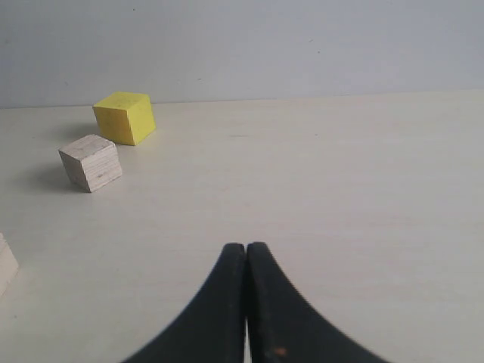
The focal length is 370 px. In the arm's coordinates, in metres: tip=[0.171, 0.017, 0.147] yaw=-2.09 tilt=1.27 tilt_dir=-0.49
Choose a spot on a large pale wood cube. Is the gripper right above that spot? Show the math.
Large pale wood cube: at (89, 159)
Going straight down, the gripper lands: below the image
Gap right in the image ≈ -0.193 m
Gap up in the image ≈ 0.293 m
Image right, in the arm's axes = (cos(yaw), sin(yaw)) = (cos(-2.09), sin(-2.09)) = (-0.496, -0.868)
Image up, in the arm's axes = (-sin(yaw), cos(yaw)) = (0.868, -0.496)
Move = gap right * image right + gap up * image up = -0.193 * (-0.496, -0.868) + 0.293 * (0.868, -0.496) = (0.350, 0.022) m
New position = tip + move = (0.171, 0.017) + (0.350, 0.022) = (0.521, 0.039) m
Length of the move = sqrt(0.350^2 + 0.022^2) = 0.351 m
Lined up (within 0.02 m)? 0.351 >= 0.02, so no
